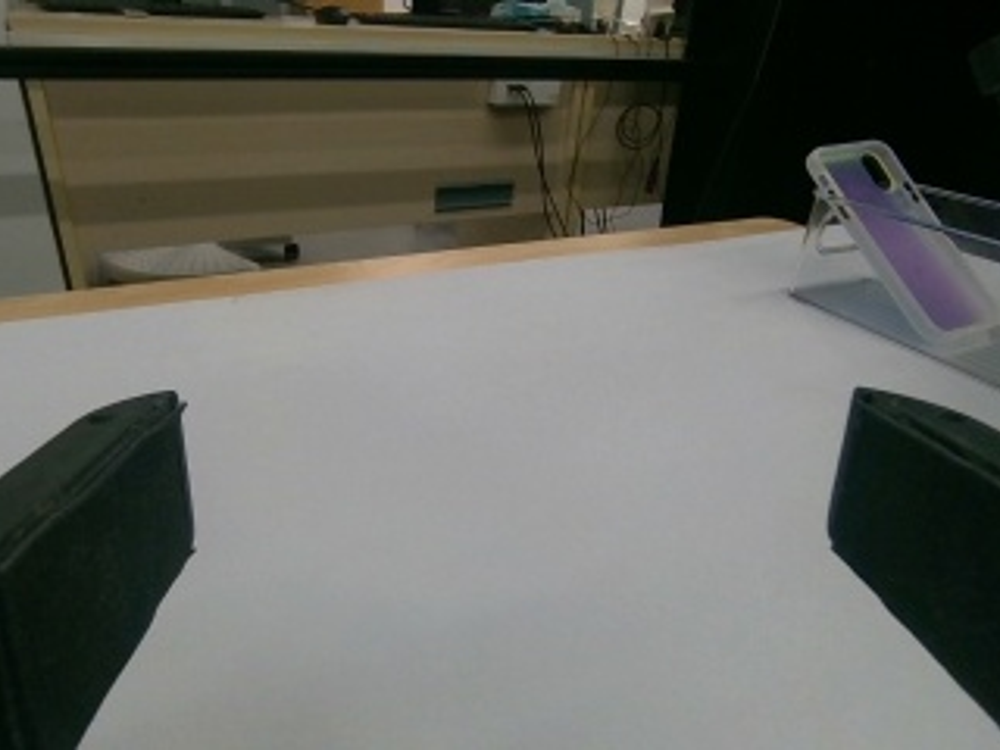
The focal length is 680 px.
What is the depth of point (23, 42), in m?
1.11
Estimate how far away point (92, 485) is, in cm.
7.0
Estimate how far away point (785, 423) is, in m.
0.32
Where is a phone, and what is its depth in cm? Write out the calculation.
Location: (864, 182)
Opposite edges: (838, 146), (971, 339)
Apparent size = √((971 − 838)² + (339 − 146)²) = 234 px
True size ≈ 15.1 cm
Depth = focal length × true size ÷ apparent size = 680 × 15.1 ÷ 234 = 43.9 cm
